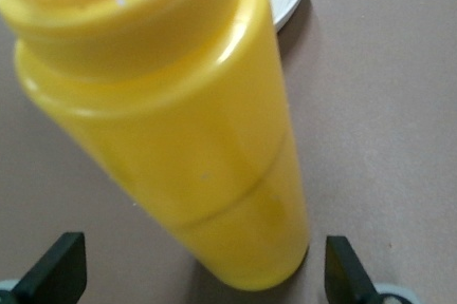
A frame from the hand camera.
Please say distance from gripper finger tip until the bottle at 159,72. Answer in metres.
About 0.121 metres
